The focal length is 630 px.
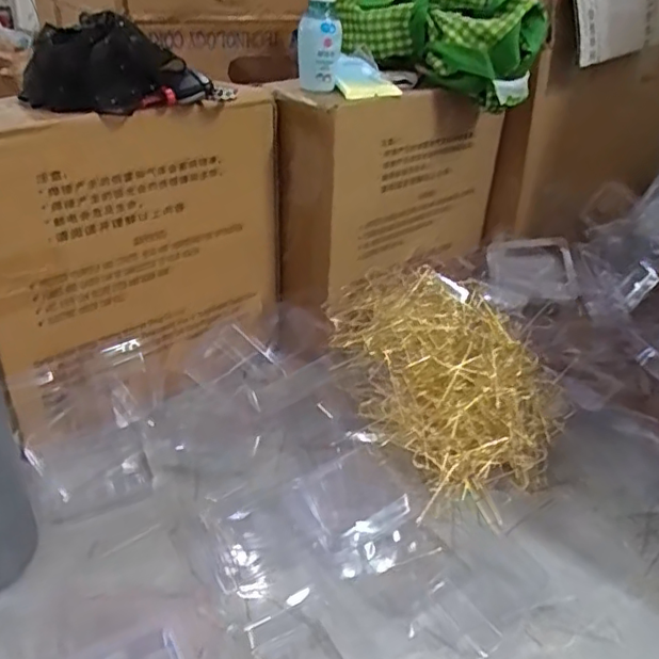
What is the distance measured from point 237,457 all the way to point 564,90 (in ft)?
1.834

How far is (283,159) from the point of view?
0.602 m

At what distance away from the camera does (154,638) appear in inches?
15.03

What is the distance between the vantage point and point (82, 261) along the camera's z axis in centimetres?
49.9

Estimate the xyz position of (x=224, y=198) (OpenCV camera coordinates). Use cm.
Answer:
(-9.6, -12.0, 57.4)

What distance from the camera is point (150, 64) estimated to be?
0.483 metres

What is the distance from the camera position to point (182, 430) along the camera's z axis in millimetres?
555

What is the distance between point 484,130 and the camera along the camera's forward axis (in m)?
0.712

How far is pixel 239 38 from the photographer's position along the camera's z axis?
2.458ft

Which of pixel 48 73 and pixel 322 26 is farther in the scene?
pixel 322 26

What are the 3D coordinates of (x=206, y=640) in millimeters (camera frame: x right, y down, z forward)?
(-78, 197, 398)

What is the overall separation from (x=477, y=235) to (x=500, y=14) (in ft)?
0.871

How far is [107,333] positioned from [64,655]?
10.04 inches

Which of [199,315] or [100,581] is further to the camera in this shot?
[199,315]

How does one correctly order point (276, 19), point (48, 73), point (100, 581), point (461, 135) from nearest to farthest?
point (100, 581) → point (48, 73) → point (461, 135) → point (276, 19)

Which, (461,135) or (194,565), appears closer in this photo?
(194,565)

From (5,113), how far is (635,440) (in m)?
0.613

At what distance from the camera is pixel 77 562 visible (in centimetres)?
44.6

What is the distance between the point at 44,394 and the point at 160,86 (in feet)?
0.841

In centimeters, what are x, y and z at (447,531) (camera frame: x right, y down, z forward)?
(9.1, 15.6, 48.5)

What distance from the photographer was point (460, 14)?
0.605 metres

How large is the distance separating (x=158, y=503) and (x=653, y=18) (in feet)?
2.538

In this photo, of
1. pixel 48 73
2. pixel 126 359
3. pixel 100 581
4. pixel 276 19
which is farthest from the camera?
pixel 276 19
